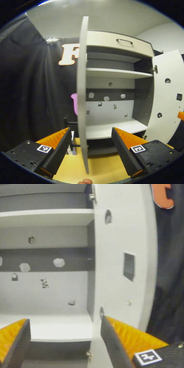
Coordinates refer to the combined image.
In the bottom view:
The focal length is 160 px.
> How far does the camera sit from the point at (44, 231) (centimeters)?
About 66.0 cm.
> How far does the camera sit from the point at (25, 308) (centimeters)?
About 73.1 cm.
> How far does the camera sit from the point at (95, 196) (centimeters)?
About 37.5 cm.
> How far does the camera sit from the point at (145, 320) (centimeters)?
About 19.4 cm.
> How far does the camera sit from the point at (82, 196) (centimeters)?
About 65.4 cm.
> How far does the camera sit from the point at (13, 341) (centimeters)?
About 9.7 cm.
